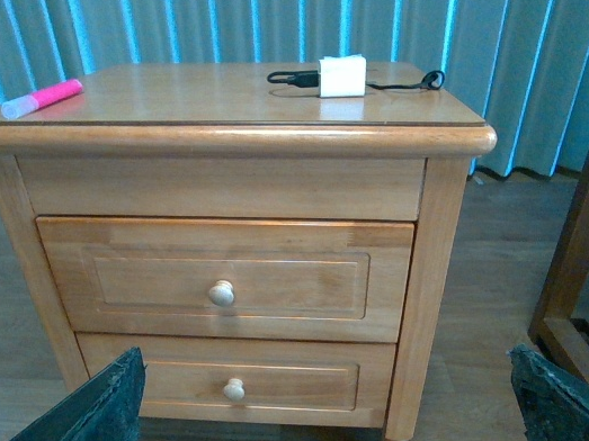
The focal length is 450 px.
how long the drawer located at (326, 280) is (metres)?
0.366 m
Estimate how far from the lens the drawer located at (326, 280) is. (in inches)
17.8 in
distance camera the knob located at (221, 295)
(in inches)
17.7 in
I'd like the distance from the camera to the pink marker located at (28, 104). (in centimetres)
42.2 cm
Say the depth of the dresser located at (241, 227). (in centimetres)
42.7 cm
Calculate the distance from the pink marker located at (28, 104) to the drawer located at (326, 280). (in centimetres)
33.3 cm
